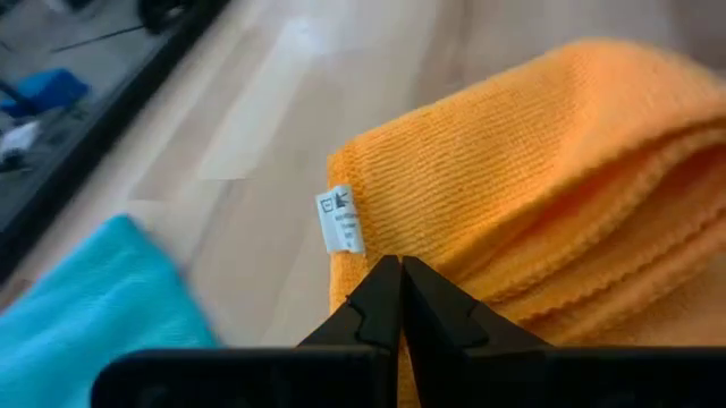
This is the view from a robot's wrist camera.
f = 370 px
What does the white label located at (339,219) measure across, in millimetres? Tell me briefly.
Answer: 12 millimeters, roughly.
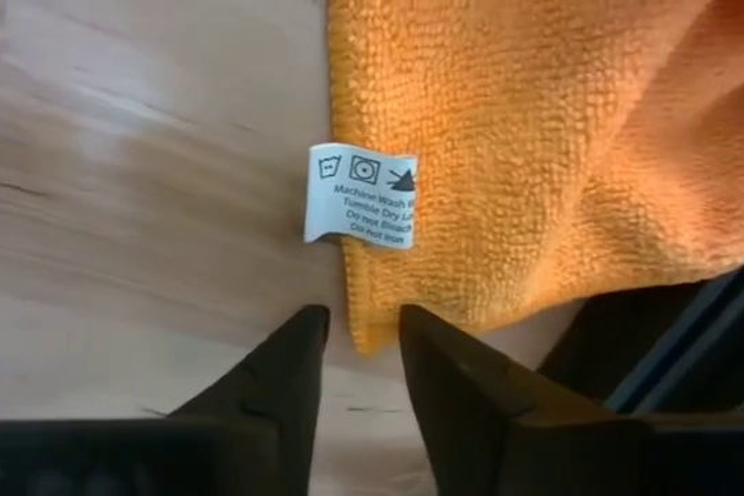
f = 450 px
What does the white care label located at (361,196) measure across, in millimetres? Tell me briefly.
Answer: 19 millimeters, roughly.
